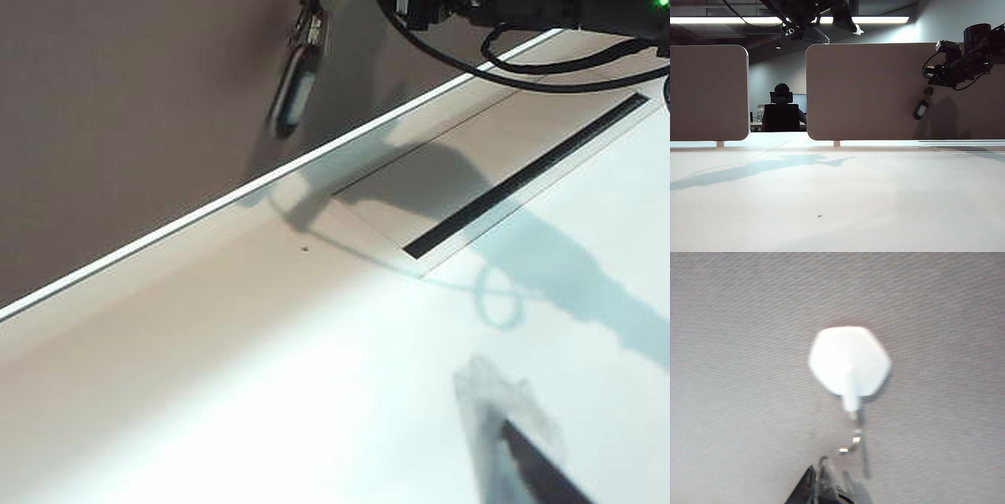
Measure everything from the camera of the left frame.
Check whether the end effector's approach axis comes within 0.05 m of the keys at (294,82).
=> no
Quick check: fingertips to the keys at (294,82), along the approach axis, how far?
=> 391 mm
